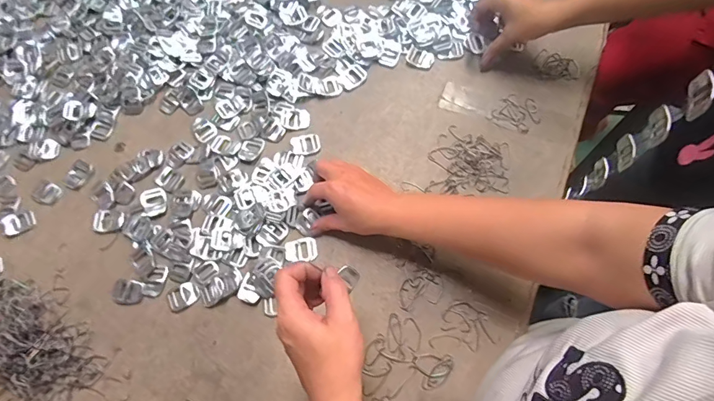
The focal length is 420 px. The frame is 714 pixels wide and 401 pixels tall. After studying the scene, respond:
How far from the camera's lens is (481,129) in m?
0.562

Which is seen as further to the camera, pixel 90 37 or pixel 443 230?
pixel 90 37

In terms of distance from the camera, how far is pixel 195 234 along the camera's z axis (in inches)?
21.50

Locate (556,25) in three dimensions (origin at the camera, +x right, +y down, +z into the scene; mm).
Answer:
(251, -219, 523)

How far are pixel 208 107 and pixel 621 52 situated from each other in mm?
673

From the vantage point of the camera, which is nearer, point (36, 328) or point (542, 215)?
point (542, 215)

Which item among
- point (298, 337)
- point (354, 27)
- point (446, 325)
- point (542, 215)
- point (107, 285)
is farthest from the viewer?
point (354, 27)

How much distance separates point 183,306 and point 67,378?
0.487 feet

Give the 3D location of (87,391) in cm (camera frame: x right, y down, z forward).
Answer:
(-30.8, 21.9, 49.8)

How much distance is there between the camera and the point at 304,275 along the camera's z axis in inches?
14.49

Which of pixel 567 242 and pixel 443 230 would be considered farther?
pixel 443 230

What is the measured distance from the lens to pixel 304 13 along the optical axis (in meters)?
0.648

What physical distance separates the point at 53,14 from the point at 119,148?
27.9cm

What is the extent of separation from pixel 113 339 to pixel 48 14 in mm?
530

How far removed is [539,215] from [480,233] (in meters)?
0.058

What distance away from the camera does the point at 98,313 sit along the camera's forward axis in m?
0.529

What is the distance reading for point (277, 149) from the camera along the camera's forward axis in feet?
1.914

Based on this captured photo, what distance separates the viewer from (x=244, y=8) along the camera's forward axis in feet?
2.133

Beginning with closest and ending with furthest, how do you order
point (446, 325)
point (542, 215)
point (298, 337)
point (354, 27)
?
point (298, 337)
point (542, 215)
point (446, 325)
point (354, 27)

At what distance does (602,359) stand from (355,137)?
408mm

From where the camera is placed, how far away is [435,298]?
49.4 centimetres

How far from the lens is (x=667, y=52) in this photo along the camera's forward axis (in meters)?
0.671

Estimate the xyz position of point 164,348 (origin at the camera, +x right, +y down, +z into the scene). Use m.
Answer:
(-0.225, 0.174, 0.507)
